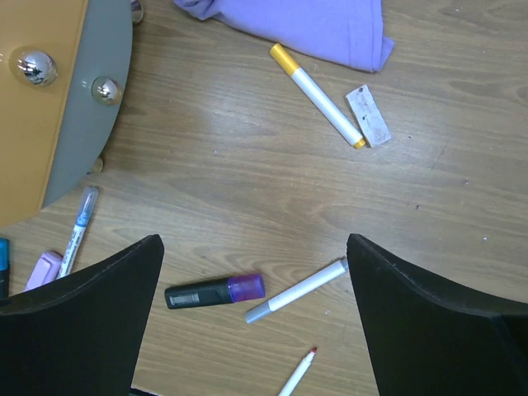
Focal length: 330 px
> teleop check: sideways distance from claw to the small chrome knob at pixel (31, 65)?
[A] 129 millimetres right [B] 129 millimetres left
B
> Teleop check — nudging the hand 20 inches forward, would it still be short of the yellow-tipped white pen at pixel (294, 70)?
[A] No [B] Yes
A
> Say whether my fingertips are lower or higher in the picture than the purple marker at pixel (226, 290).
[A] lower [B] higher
B
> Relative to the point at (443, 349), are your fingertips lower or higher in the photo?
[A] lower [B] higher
B
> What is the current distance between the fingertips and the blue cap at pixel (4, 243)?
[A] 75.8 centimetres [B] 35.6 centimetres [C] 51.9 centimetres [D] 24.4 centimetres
B
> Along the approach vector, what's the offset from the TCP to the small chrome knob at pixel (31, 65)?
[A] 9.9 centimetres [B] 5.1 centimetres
A
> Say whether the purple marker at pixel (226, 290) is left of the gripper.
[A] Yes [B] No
A
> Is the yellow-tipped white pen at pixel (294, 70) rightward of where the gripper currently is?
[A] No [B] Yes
B
